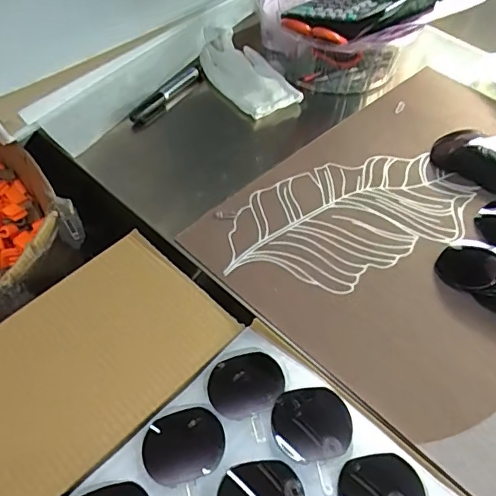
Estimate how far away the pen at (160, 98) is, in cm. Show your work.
Opposite edges: (133, 123), (198, 69)
Actual span across the line of sight ~ 10.9 cm
Apparent span = sqrt((198 - 133)**2 + (123 - 69)**2) = 85 px
Focal length ~ 510 px
Depth = focal length * actual span / apparent span = 510 * 10.9 / 85 = 65.4 cm
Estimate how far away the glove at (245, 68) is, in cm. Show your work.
Opposite edges: (205, 27), (292, 105)
Actual span across the line of sight ~ 15.8 cm
Apparent span = sqrt((292 - 205)**2 + (105 - 27)**2) = 117 px
Depth = focal length * actual span / apparent span = 510 * 15.8 / 117 = 68.9 cm
